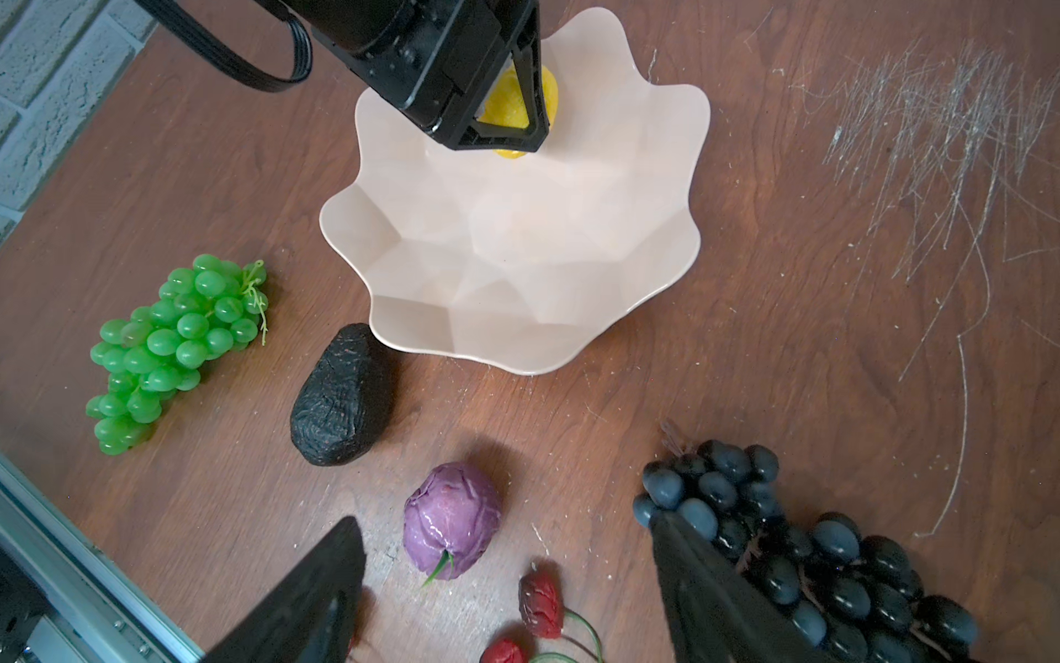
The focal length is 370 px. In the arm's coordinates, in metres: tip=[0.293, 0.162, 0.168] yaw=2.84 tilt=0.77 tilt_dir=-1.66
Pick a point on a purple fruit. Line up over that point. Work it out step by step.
Purple fruit: pixel (451, 520)
Where the gripper would land: (552, 476)
Gap right in the picture ≈ -0.052 m
Gap up in the picture ≈ -0.017 m
Picture right, in the arm's axes = (cos(yaw), sin(yaw)) = (cos(2.84), sin(2.84)) = (-0.955, 0.297)
Picture up, in the arm's axes = (-sin(yaw), cos(yaw)) = (-0.297, -0.955)
Move = gap right · picture right + gap up · picture up = -0.052 · (-0.955, 0.297) + (-0.017) · (-0.297, -0.955) = (0.055, 0.001) m
New position = tip + move = (0.293, 0.162) + (0.055, 0.001) = (0.348, 0.163) m
Length of the move = √(0.055² + 0.001²) = 0.055 m
Lined up already (within 0.02 m)? 0.055 ≥ 0.02, so no
